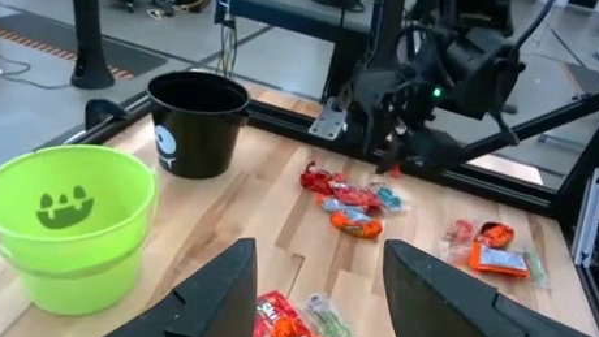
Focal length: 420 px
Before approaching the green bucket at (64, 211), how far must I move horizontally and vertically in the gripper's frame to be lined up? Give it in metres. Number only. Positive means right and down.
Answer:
-0.252, 0.131
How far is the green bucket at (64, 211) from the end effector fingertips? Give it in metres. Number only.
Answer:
0.432
